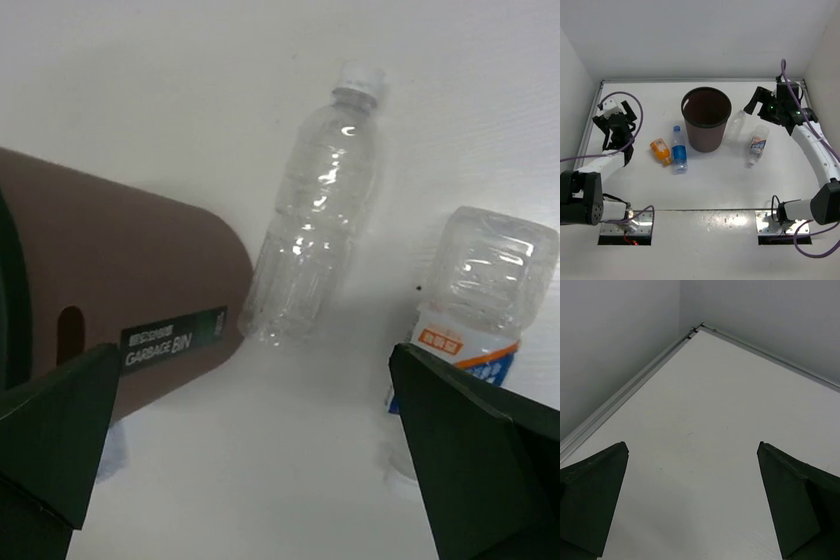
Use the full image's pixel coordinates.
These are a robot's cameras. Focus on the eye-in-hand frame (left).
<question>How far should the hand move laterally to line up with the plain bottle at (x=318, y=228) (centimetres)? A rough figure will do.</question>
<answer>5 cm to the right</answer>
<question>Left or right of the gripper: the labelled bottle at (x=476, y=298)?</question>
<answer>right</answer>
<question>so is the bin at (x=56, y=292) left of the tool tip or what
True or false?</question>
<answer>true</answer>
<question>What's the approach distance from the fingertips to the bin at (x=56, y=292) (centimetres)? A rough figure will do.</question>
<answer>4 cm</answer>
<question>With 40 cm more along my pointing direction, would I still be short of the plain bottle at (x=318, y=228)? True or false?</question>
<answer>false</answer>
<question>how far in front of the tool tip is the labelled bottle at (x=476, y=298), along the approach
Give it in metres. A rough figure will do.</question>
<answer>0.10 m</answer>
